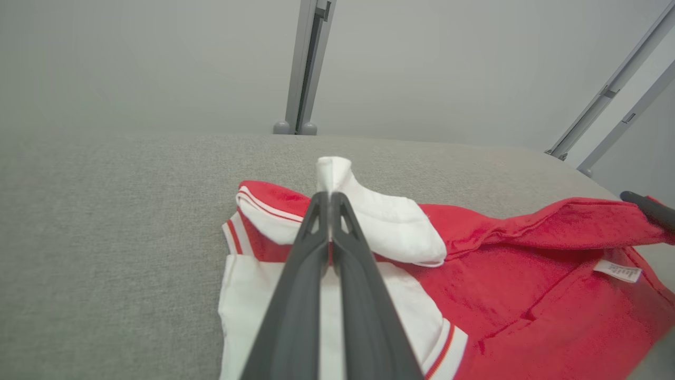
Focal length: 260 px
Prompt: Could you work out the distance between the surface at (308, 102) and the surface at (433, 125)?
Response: 37.8 centimeters

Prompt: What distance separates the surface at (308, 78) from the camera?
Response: 58.4 centimeters

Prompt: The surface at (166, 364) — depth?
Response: 13.2 centimeters

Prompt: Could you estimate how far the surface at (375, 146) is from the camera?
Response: 37.7 centimeters

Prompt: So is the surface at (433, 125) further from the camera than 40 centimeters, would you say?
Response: yep

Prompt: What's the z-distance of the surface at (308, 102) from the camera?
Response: 61.6 centimeters

